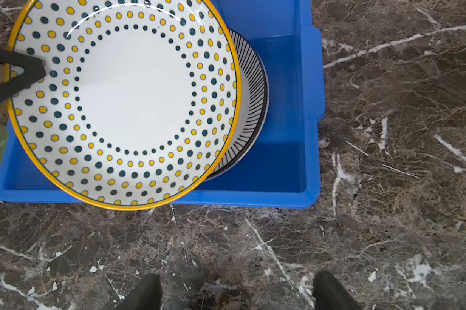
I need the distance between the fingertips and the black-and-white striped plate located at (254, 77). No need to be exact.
About 10 inches from the black-and-white striped plate located at (254, 77).
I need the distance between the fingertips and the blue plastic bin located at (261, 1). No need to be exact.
About 12 inches from the blue plastic bin.
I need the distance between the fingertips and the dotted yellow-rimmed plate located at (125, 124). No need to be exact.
About 8 inches from the dotted yellow-rimmed plate located at (125, 124).
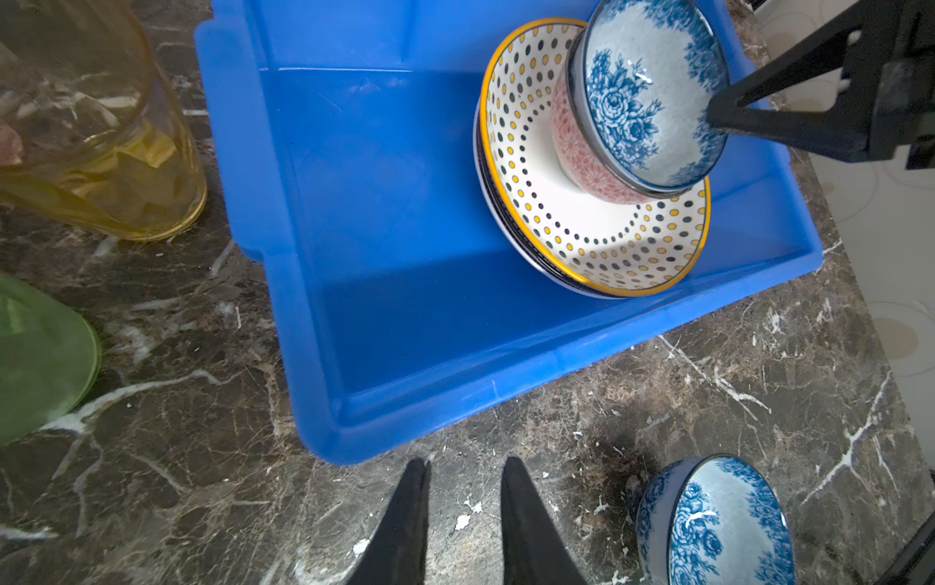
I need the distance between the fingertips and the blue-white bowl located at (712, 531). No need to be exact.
About 12 inches from the blue-white bowl located at (712, 531).
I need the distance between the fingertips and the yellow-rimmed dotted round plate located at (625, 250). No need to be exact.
About 9 inches from the yellow-rimmed dotted round plate located at (625, 250).
